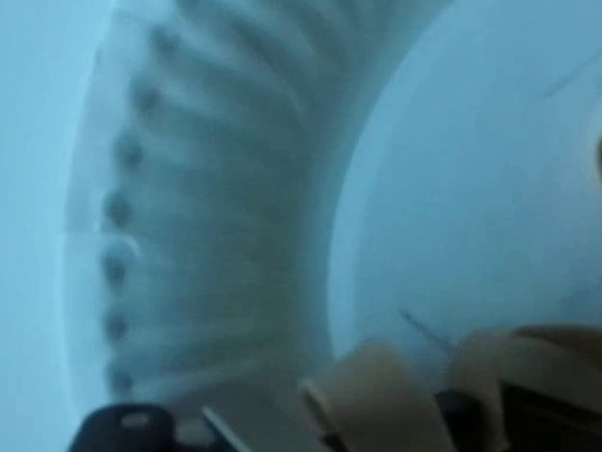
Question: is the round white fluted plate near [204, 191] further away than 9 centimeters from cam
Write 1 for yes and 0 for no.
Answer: 1

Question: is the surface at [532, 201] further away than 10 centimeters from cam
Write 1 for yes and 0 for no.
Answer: 1

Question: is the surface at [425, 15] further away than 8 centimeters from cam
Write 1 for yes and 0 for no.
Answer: 1

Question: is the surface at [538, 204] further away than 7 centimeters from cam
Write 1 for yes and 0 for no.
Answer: 1

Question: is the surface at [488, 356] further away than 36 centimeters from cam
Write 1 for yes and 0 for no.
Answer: 0

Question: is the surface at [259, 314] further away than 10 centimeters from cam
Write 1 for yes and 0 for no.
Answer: 1

